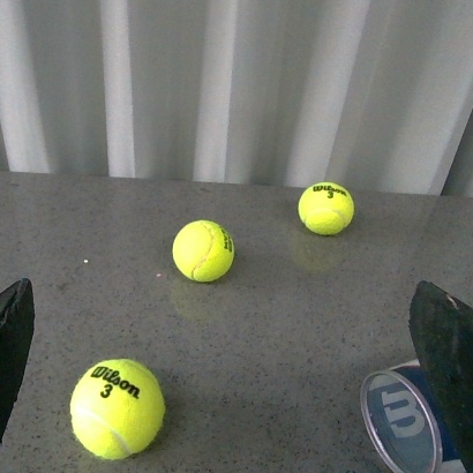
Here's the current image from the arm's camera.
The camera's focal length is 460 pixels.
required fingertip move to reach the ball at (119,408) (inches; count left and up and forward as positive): 1.8, -8.1, 4.7
